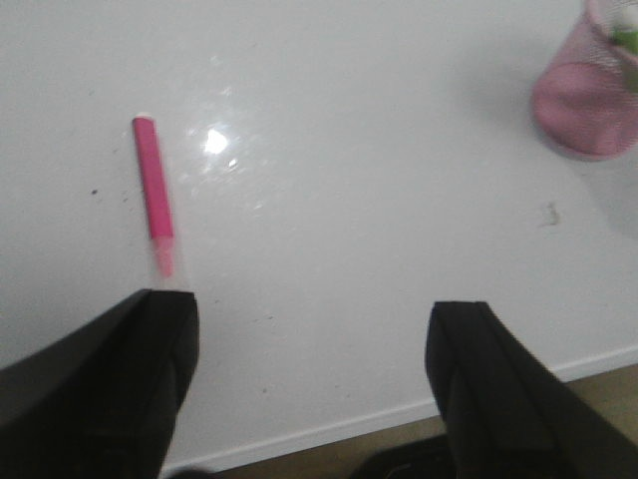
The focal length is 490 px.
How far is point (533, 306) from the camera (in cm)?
31.2
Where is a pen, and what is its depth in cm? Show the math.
Location: (156, 197)
Edge pixels: (143, 114), (168, 276)
Span in pixels = sqrt((168 - 143)^2 + (276 - 114)^2) = 164 px
Real span ≈ 11.5 cm
Distance = focal length * real span / span in pixels = 490 * 11.5 / 164 = 34.4 cm
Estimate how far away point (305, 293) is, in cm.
31.5
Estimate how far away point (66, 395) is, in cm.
7.3
